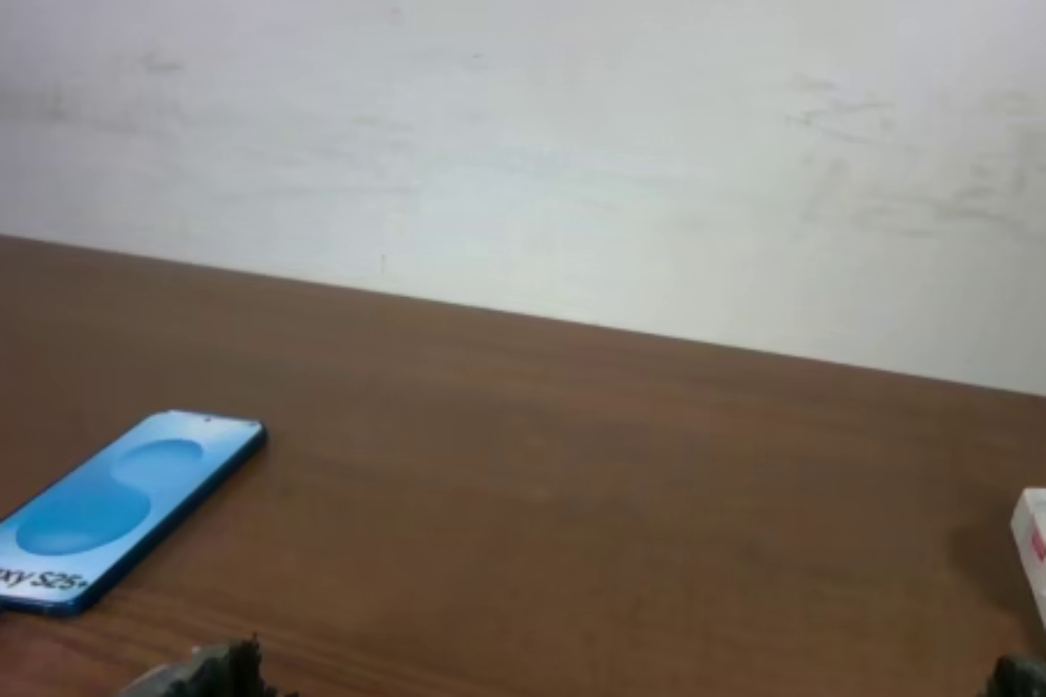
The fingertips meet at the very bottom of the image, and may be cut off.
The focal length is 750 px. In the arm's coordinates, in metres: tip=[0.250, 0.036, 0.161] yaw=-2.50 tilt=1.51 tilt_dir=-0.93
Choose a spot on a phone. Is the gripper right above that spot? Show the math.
Phone: at (47, 561)
Where the gripper would land: below the image
Offset right in the image ≈ -0.255 m
Offset up in the image ≈ 0.193 m
Image right, in the arm's axes = (cos(yaw), sin(yaw)) = (cos(-2.50), sin(-2.50)) = (-0.801, -0.598)
Image up, in the arm's axes = (-sin(yaw), cos(yaw)) = (0.598, -0.801)
Move = offset right · image right + offset up · image up = -0.255 · (-0.801, -0.598) + 0.193 · (0.598, -0.801) = (0.320, -0.002) m
Target = tip + move = (0.250, 0.036) + (0.320, -0.002) = (0.570, 0.034) m
Length of the move = √(0.320² + (-0.002)²) = 0.320 m
Lined up (within 0.02 m)? 0.320 ≥ 0.02, so no
